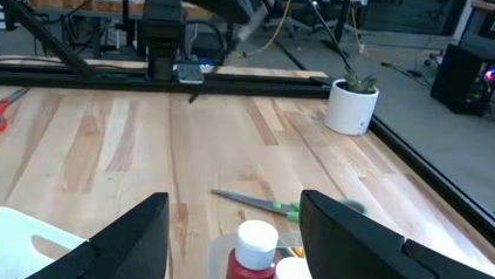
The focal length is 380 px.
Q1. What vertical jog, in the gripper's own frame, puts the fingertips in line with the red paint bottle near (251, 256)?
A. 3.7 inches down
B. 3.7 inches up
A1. A. 3.7 inches down

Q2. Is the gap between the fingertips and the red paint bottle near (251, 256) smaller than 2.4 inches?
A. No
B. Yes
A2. A. No

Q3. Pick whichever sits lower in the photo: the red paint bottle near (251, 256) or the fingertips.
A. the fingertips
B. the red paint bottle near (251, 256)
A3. B. the red paint bottle near (251, 256)

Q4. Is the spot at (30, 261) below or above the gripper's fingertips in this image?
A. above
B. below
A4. B. below

